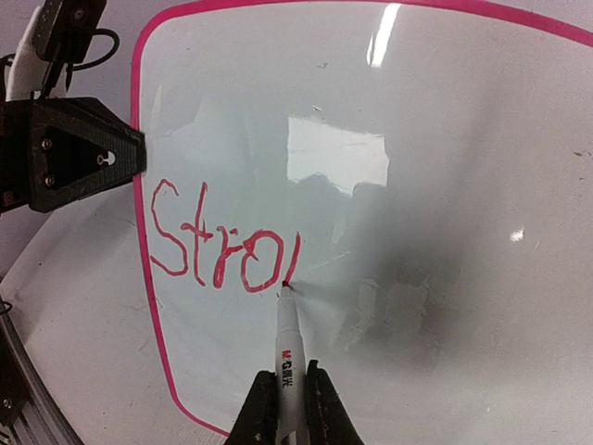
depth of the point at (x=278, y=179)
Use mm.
About 133 mm
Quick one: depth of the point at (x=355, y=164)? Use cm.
About 12.0 cm
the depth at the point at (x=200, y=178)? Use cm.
About 14.7 cm
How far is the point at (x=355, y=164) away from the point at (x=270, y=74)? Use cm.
About 5.0 cm
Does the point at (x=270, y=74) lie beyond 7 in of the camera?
No
